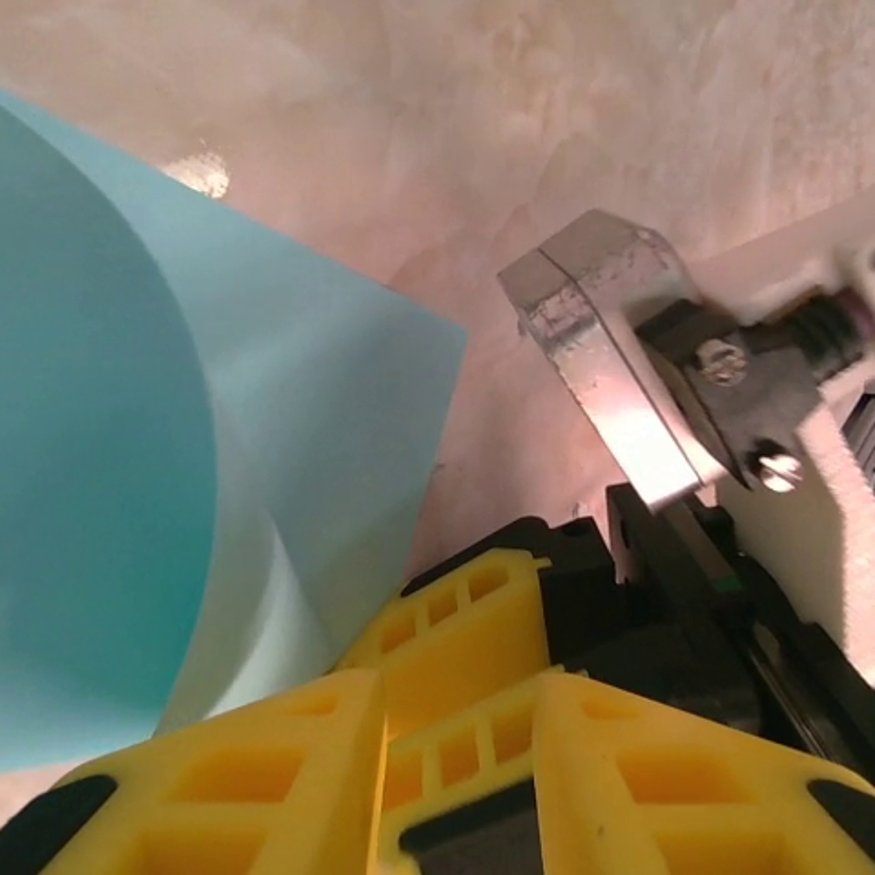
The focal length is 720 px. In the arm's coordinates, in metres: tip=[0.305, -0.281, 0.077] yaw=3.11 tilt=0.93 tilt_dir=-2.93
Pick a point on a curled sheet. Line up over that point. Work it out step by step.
Curled sheet: at (132, 378)
Going straight down, the gripper lands at: (193, 578)
Offset right in the picture ≈ -0.007 m
Offset up in the picture ≈ 0.037 m
Picture right, in the arm's axes = (cos(yaw), sin(yaw)) = (cos(3.11), sin(3.11)) = (-1.000, 0.032)
Picture up, in the arm's axes = (-sin(yaw), cos(yaw)) = (-0.032, -1.000)
Move = offset right · picture right + offset up · picture up = -0.007 · (-1.000, 0.032) + 0.037 · (-0.032, -1.000) = (0.006, -0.037) m
Goal = tip + move = (0.305, -0.281) + (0.006, -0.037) = (0.311, -0.318) m
Length of the move = √(0.006² + (-0.037)²) = 0.037 m
Lined up before moving (within 0.02 m)? 0.037 ≥ 0.02, so no
